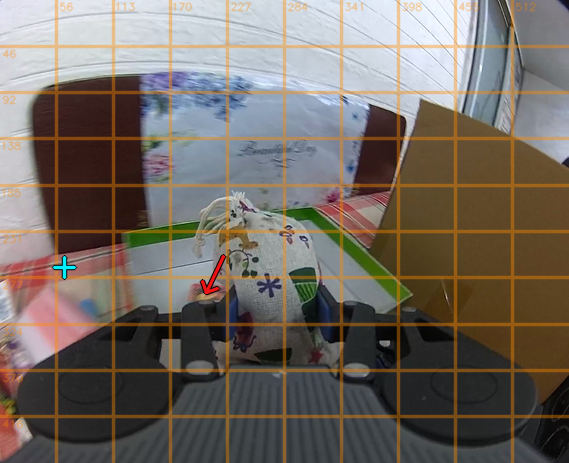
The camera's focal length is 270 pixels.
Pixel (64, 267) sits 28.7cm from the camera.
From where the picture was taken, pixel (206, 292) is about 28.7cm away.
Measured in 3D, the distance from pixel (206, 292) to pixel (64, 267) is 22.5cm.
